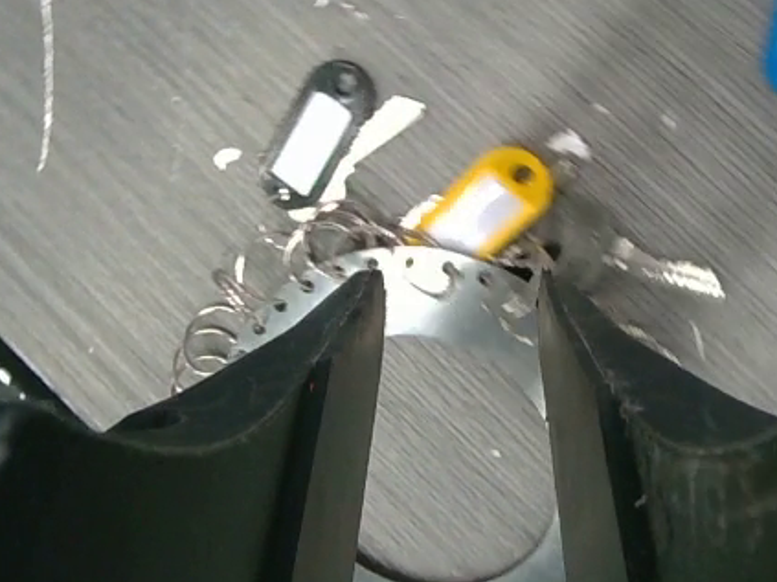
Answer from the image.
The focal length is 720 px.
### Roughly how long would you say the yellow-tagged key is?
(1) 2.7in (2) 0.4in (3) 0.8in (4) 1.5in
(4)

### Grasp planning: width of the yellow-tagged key?
(1) 0.5in (2) 0.3in (3) 0.2in (4) 0.9in
(4)

### Guess how far the yellow-tagged key is from the lens.
(1) 35.6in (2) 75.9in (3) 16.7in (4) 7.9in
(4)

